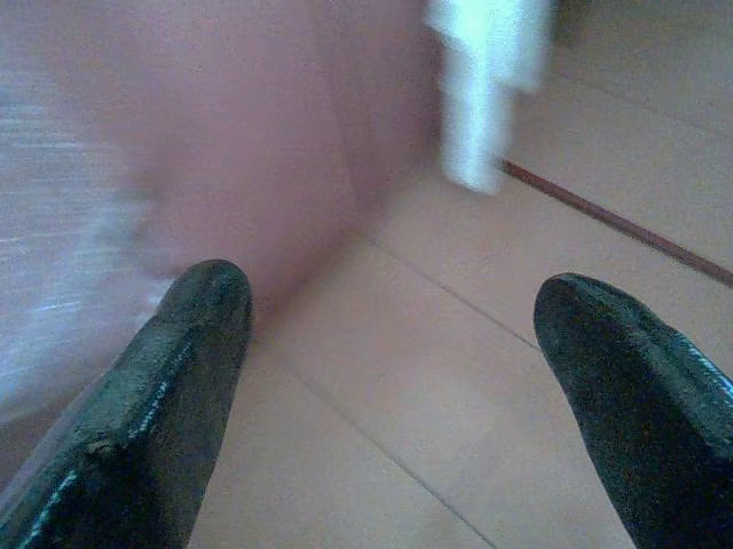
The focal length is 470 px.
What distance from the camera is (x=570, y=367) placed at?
3.52 inches

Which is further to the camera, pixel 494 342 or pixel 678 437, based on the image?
pixel 494 342

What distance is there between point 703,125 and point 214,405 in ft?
3.16

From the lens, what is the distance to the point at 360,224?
2.797 feet

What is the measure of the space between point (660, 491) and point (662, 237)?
0.80 meters

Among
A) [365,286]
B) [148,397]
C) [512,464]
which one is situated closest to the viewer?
[148,397]

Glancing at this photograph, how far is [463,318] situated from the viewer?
2.518ft

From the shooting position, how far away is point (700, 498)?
0.06 m

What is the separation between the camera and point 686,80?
80.6 centimetres

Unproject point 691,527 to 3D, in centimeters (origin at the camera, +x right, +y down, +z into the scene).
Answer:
(4.1, 3.2, 6.0)

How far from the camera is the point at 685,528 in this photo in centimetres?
6.1

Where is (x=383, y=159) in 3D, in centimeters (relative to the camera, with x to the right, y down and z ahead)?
(2.6, -21.4, 86.5)

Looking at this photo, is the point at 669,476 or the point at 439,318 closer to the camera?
the point at 669,476

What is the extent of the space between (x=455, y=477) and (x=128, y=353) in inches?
28.05

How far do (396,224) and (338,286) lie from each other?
15.2cm

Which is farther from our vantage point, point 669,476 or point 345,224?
point 345,224

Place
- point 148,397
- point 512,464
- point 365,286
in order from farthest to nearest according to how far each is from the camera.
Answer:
point 365,286, point 512,464, point 148,397

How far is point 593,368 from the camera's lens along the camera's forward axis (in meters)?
0.08

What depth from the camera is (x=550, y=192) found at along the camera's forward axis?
2.608ft

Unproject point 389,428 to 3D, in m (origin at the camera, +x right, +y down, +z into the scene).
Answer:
(0.033, 0.243, 0.736)

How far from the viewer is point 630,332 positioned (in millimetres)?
74

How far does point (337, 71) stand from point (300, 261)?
354 millimetres

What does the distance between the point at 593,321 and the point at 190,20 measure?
45.4 cm
